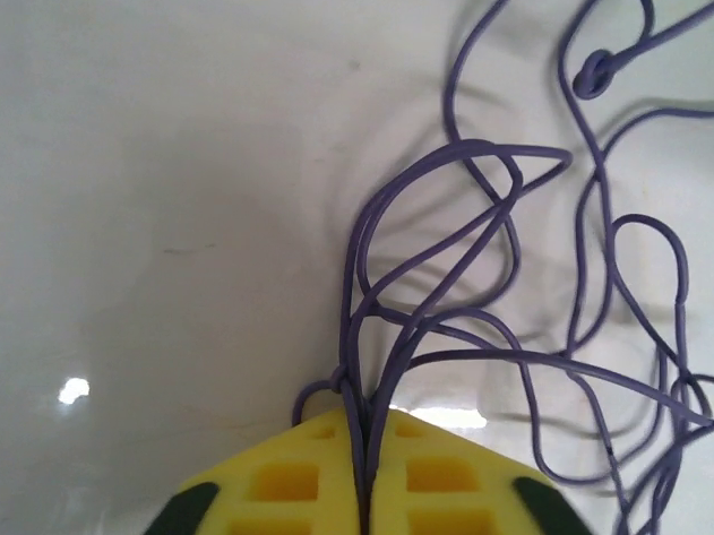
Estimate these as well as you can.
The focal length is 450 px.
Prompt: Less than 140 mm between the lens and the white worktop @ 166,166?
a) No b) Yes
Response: b

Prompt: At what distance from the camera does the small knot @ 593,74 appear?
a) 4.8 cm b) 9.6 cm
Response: b

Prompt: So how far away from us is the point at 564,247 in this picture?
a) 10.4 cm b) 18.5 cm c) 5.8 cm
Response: a

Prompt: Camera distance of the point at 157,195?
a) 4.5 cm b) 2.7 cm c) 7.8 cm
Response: c

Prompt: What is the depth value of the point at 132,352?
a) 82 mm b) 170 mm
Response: a

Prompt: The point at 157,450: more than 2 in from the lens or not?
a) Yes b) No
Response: a

